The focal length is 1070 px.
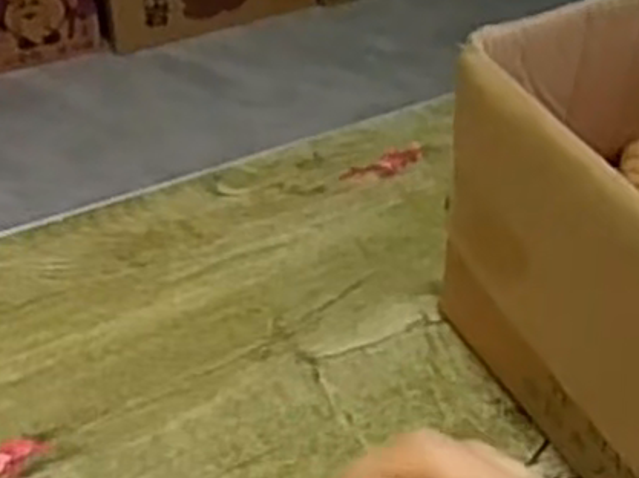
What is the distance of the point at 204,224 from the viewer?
67.4 centimetres

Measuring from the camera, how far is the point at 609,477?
500 mm

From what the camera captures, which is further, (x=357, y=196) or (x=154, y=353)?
(x=357, y=196)

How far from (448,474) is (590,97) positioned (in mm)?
339

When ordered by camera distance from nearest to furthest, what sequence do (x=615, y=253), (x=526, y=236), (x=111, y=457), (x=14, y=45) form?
(x=615, y=253), (x=526, y=236), (x=111, y=457), (x=14, y=45)

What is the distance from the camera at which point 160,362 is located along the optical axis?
1.949ft

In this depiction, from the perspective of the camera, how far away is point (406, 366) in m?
0.59

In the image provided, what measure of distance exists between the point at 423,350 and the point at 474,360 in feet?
0.10

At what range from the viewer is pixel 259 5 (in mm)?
2031

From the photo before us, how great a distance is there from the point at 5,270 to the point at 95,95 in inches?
49.68

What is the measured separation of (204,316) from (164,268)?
0.04 meters

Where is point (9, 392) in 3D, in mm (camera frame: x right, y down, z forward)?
(-160, 80, 577)

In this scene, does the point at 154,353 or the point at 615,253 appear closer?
the point at 615,253

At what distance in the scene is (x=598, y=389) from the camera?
18.23 inches

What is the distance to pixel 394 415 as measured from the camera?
56.4 centimetres

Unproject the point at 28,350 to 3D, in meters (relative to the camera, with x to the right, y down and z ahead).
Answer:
(-0.156, 0.060, 0.598)

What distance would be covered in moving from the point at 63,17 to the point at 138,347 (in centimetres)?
140.0

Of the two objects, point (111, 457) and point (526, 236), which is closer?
point (526, 236)

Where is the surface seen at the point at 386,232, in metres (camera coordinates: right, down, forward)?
(0.043, -0.004, 0.672)

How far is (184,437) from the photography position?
55.6cm

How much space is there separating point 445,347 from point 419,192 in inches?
5.16

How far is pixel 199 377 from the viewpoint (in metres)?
0.59

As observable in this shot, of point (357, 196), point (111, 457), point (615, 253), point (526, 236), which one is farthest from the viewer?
point (357, 196)
